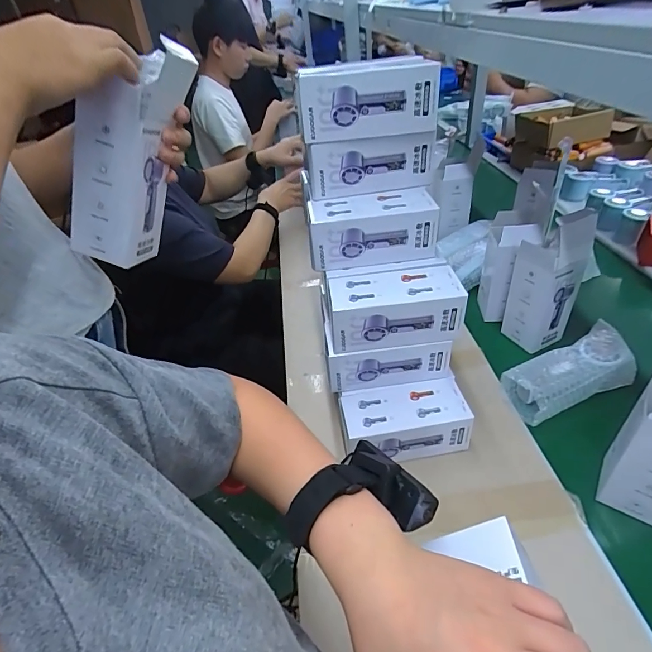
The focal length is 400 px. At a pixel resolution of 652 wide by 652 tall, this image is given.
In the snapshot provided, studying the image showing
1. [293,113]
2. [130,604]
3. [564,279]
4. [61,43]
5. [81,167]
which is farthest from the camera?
[293,113]

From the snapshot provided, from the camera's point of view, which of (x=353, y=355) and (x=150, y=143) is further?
(x=353, y=355)

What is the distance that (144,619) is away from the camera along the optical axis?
153mm

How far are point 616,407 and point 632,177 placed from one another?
2.869ft

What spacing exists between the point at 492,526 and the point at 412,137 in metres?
0.442

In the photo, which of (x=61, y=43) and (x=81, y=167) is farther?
(x=81, y=167)

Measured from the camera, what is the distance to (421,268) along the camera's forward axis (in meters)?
0.531

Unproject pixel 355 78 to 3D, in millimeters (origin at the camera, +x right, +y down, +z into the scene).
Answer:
(33, -276, 452)

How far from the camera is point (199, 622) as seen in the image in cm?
16.1

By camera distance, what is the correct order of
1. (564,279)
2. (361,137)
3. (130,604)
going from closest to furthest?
(130,604)
(361,137)
(564,279)

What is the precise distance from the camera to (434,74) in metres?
0.454

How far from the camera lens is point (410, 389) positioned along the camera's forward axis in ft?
1.833

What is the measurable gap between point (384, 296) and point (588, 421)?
34.9 cm

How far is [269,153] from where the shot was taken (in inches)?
42.24

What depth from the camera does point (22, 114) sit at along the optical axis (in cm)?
32.3

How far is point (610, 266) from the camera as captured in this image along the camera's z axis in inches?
34.99

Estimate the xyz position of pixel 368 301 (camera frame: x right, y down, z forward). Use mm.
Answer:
(51, -29, 486)

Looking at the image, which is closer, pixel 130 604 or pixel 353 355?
pixel 130 604

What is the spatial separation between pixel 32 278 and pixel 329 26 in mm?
2447

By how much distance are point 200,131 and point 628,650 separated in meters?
1.627

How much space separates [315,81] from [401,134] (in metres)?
0.120

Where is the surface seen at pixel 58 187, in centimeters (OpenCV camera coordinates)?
(-40.6, -21.0, 61.4)

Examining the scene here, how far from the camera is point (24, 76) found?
12.55 inches
